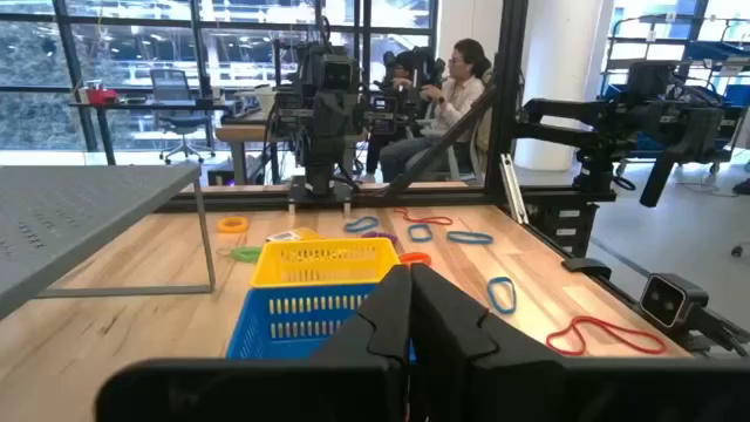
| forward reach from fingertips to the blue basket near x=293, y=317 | 22.4 cm |
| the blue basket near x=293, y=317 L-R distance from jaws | 9.5 cm left |
